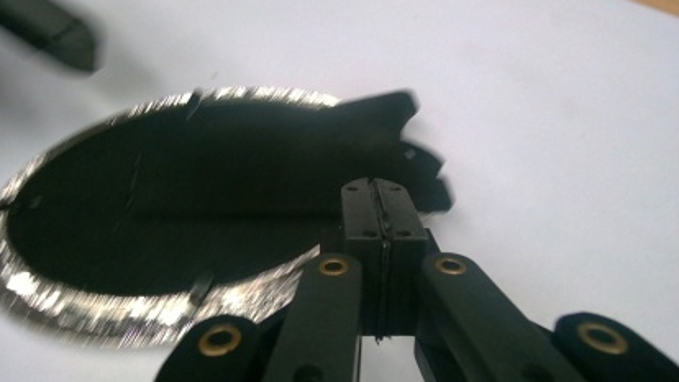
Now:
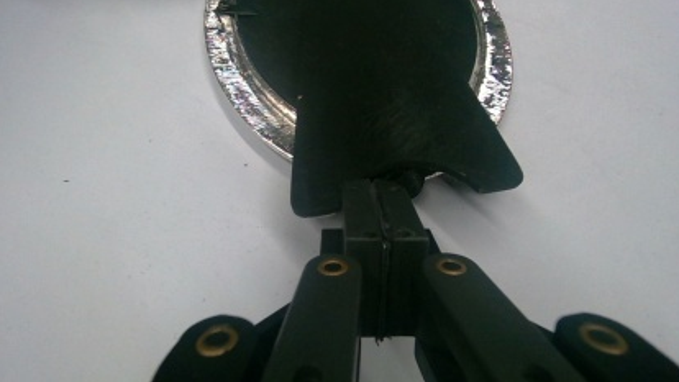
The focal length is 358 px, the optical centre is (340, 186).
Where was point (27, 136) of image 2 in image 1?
out of view
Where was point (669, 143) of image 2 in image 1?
hidden
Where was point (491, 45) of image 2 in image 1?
hidden
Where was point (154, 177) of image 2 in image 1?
out of view
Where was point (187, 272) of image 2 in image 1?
out of view
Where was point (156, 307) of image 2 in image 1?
out of view
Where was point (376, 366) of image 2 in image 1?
out of view
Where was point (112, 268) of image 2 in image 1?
out of view
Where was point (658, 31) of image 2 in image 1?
[601, 202]
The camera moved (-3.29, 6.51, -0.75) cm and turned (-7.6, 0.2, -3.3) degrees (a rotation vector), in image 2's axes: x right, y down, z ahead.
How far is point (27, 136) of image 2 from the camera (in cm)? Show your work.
Same point in image 1: out of view, so can't triangulate
Depth ≈ 12.7 cm
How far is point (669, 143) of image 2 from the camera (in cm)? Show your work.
Same point in image 1: hidden, so can't triangulate
Depth ≈ 13.6 cm
